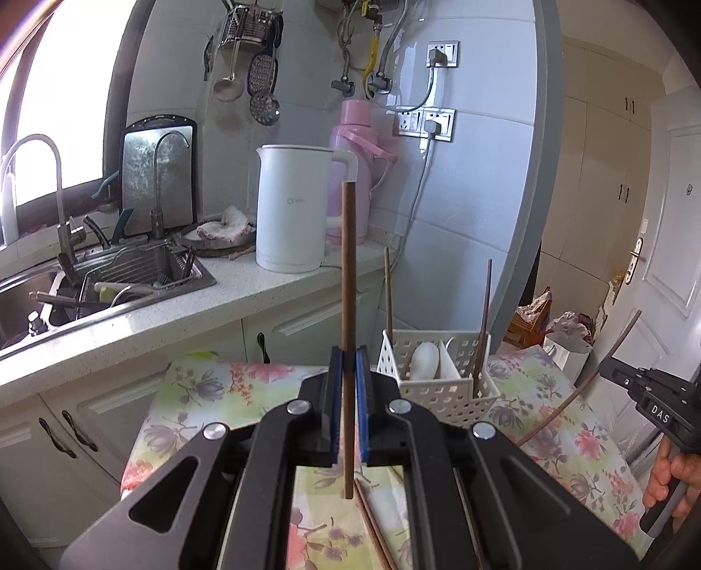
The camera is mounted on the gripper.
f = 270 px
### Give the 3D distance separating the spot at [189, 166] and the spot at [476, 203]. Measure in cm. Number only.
81.5

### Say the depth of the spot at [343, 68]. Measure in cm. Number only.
65.7

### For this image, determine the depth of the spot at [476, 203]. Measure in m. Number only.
0.558

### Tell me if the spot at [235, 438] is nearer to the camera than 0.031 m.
No

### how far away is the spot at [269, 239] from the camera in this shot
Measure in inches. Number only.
19.9

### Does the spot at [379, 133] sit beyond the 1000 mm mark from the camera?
No

